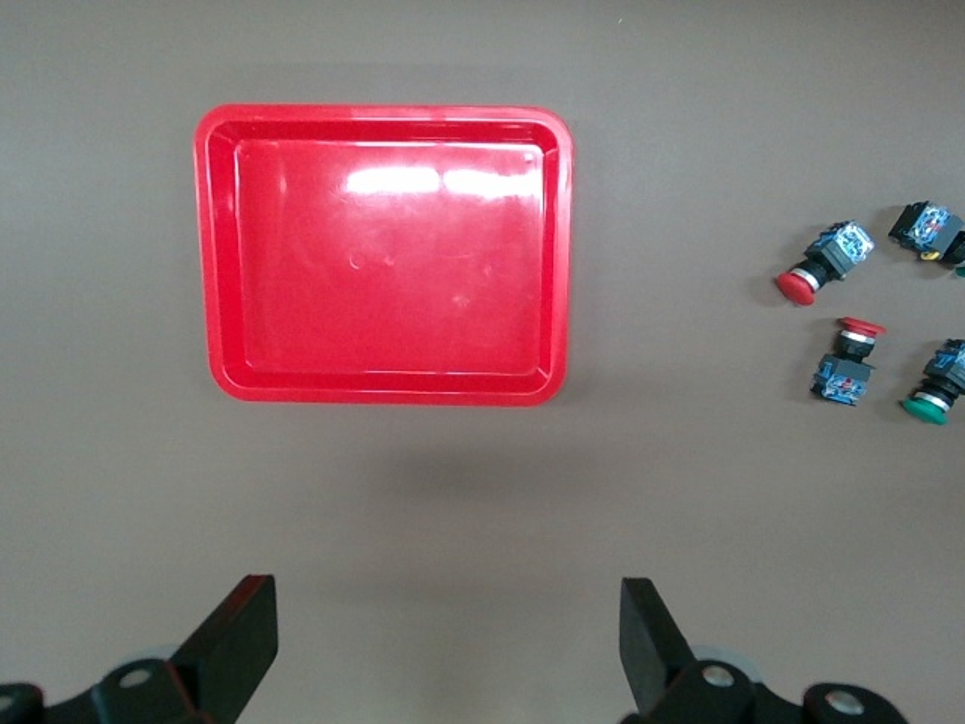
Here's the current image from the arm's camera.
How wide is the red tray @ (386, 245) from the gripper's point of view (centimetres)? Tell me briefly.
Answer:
Maybe 32.8cm.
